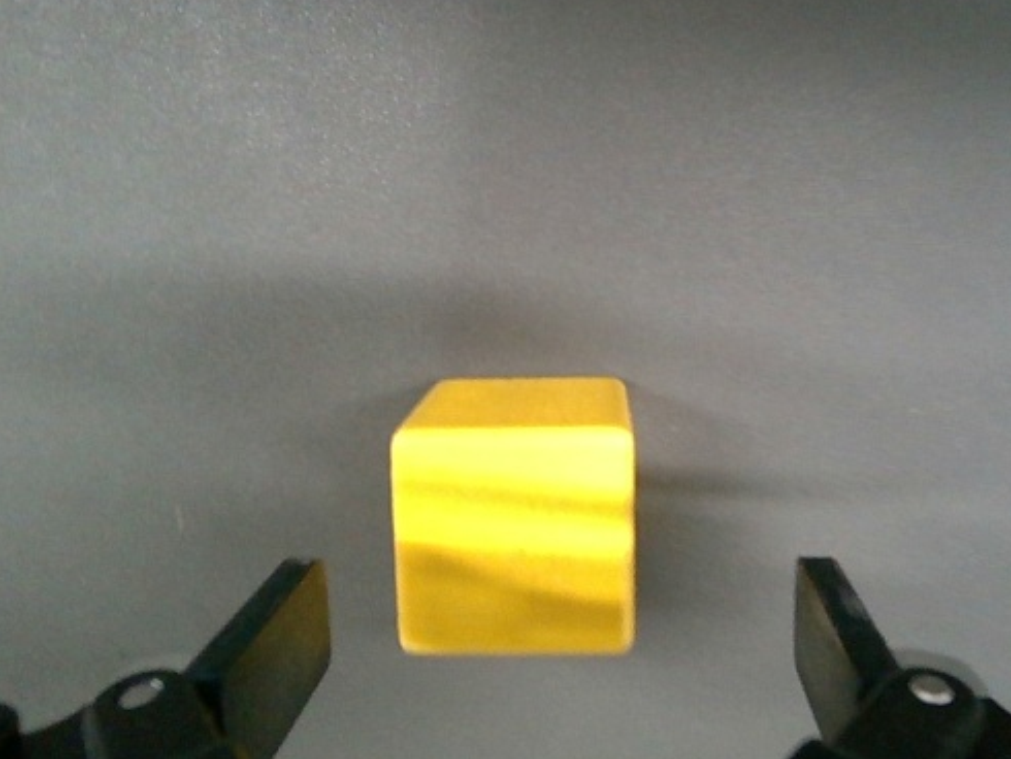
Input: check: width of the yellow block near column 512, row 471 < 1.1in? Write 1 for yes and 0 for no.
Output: 0
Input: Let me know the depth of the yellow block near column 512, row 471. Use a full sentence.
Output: The estimated depth of the yellow block near column 512, row 471 from the camera is 16.1cm.
